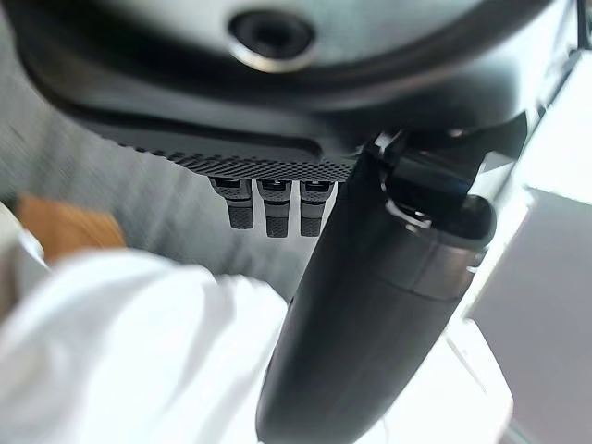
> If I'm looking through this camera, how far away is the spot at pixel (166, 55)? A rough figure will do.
Somewhere near 43mm.
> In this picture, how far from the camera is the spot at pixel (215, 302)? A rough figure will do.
Its depth is about 282mm.
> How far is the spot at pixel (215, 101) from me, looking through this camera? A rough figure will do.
Estimated at 50mm.
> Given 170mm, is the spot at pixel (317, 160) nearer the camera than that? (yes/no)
yes
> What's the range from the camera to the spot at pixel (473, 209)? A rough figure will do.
It's about 60mm away.
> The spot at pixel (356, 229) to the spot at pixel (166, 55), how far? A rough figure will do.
45mm or so.
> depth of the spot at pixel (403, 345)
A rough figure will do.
64mm or so.
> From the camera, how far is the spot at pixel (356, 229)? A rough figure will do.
About 61mm.
